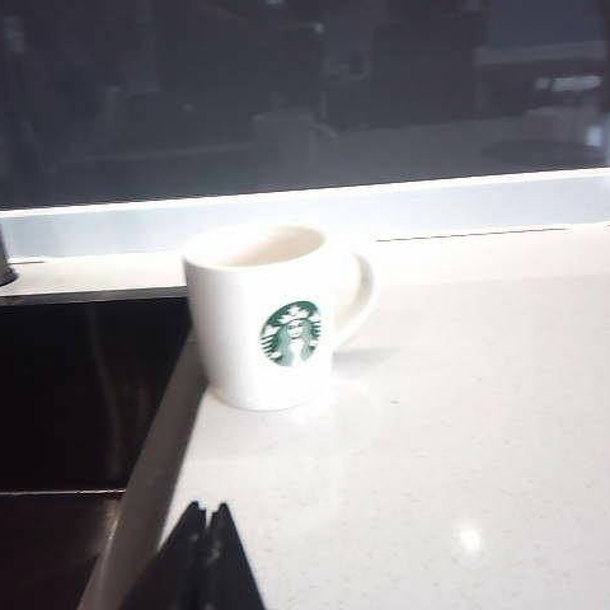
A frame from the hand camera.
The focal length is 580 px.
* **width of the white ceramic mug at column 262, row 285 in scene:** 11.5 cm.
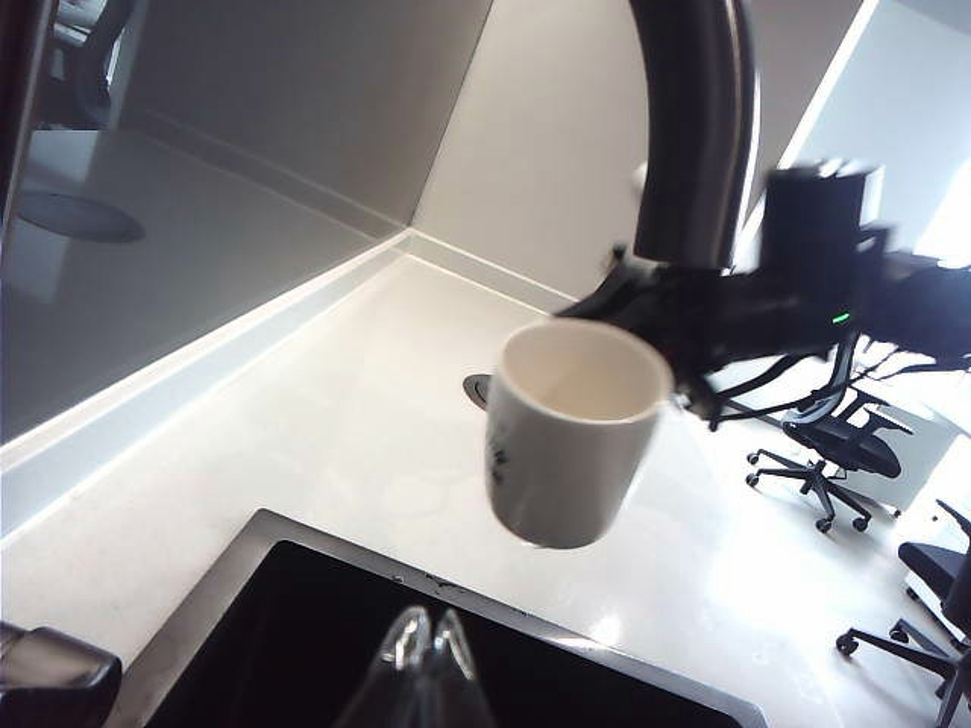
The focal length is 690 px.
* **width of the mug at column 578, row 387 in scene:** 8.0 cm.
